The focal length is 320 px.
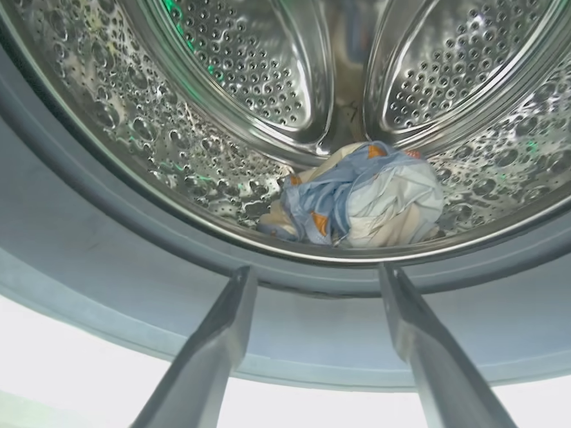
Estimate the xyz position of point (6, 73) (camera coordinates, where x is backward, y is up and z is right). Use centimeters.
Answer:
(-13.8, 5.9, -11.5)

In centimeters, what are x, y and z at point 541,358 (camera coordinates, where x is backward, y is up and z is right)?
(-12.3, -6.4, 11.4)

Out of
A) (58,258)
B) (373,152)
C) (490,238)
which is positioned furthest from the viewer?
(373,152)

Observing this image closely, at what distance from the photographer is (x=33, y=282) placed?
4.86 inches

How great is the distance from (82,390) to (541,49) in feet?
1.62

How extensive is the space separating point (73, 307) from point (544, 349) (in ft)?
0.67

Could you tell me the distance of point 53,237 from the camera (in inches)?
5.30

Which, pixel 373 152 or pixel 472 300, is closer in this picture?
pixel 472 300

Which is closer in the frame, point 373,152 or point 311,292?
point 311,292

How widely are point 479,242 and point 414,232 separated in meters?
0.12

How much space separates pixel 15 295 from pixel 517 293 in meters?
0.23

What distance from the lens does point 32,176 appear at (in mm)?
139

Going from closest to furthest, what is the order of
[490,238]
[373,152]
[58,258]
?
[58,258] → [490,238] → [373,152]

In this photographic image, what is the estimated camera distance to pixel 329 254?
22.4 centimetres

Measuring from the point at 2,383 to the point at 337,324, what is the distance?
0.19 m

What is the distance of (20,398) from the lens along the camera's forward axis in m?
0.18

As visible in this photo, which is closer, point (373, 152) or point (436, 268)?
point (436, 268)

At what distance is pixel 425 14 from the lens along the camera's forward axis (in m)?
0.33

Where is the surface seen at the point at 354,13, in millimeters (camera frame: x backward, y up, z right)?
(-339, 214, 74)

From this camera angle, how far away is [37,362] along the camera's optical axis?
0.521 feet

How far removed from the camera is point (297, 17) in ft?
1.16

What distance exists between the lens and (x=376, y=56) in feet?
1.20

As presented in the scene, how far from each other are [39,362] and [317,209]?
0.719 ft
